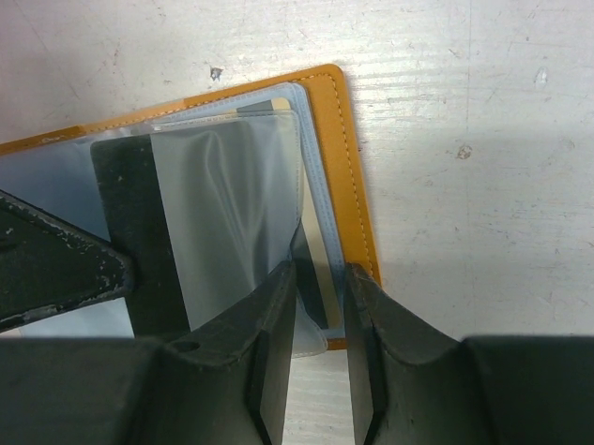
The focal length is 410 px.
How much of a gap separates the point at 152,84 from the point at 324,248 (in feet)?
0.30

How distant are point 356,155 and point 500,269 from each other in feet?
0.21

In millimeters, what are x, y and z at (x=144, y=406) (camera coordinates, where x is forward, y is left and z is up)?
(35, 13, -15)

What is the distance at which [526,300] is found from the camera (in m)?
0.14

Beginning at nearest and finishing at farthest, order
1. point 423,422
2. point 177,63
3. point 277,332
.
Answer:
point 423,422, point 277,332, point 177,63

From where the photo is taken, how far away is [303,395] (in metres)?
0.17

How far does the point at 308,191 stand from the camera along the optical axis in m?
0.15

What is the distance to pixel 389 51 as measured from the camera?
0.445ft

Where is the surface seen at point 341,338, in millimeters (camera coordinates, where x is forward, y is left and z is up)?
(156, -17, -45)

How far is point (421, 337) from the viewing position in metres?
0.08

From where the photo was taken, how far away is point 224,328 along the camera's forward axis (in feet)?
0.28

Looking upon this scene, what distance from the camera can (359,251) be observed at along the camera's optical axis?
14.8 centimetres

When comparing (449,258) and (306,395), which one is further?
(306,395)

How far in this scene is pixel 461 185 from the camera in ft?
0.45

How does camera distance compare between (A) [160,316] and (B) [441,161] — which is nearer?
(B) [441,161]

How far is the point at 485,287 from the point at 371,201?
0.168 feet

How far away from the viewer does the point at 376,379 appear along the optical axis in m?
0.07

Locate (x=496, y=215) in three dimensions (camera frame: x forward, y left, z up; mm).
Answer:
(136, -69, 3)

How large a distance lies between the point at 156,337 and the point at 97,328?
31mm

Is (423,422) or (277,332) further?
(277,332)

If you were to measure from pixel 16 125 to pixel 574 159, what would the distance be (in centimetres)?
21.8

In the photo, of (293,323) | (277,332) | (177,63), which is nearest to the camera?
(277,332)

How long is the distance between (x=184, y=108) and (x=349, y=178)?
0.218ft
